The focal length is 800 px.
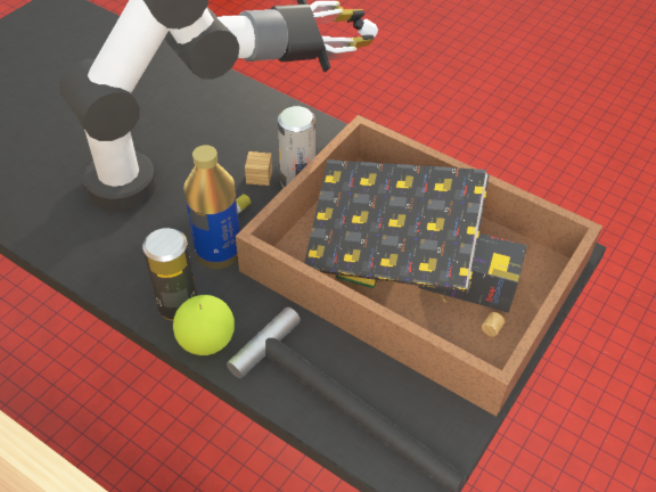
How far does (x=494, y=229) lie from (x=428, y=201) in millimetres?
180

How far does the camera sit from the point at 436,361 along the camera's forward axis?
0.979 metres

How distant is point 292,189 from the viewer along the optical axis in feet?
3.680

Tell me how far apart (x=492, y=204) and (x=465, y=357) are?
0.979 feet

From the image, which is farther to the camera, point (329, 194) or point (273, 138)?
point (273, 138)

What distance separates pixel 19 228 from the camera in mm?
1169

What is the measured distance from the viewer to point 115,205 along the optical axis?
117.7cm

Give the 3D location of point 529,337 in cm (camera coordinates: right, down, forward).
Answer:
(24.4, 11.1, 96.6)

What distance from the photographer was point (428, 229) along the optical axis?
1.029m

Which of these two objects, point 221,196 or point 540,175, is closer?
point 221,196

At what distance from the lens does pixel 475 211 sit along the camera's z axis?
100.9cm

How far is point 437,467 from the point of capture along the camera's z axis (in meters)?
0.911

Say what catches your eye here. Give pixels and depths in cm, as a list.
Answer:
- book (399, 223): 105.0 cm
- cylinder (493, 324): 103.8 cm
- can (295, 141): 113.3 cm
- cube (259, 167): 120.5 cm

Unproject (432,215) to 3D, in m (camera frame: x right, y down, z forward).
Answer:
(0.135, -0.039, 1.032)

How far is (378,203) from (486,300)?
19.5 centimetres

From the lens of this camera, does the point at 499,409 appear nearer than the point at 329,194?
Yes

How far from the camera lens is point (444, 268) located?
1006 millimetres

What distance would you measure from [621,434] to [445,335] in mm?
817
